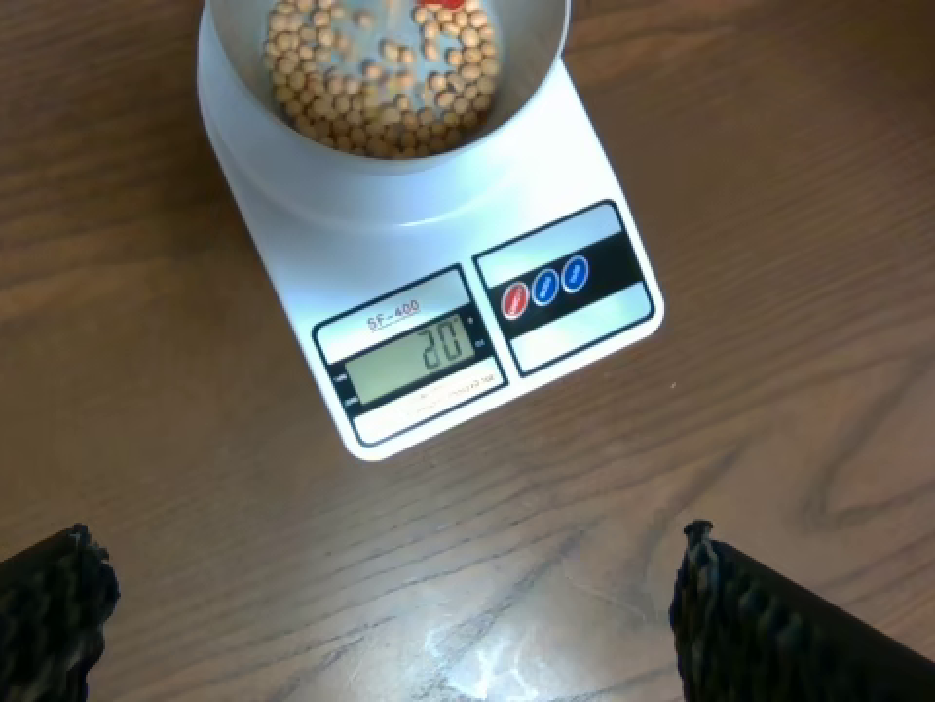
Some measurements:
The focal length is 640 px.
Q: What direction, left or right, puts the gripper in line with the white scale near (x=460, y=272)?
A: right
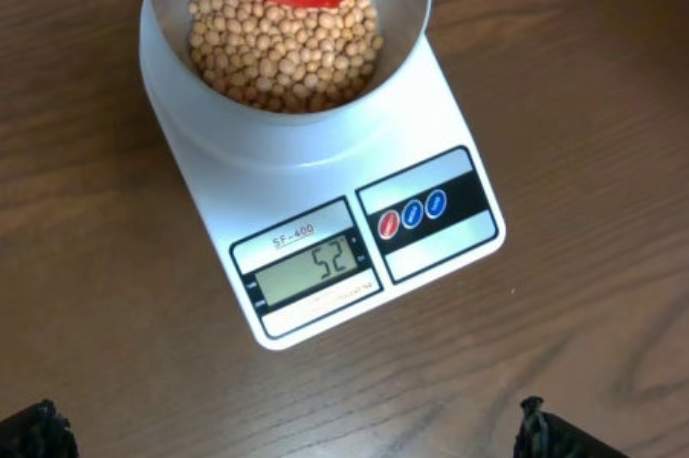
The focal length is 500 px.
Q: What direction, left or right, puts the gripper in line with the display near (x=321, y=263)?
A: right
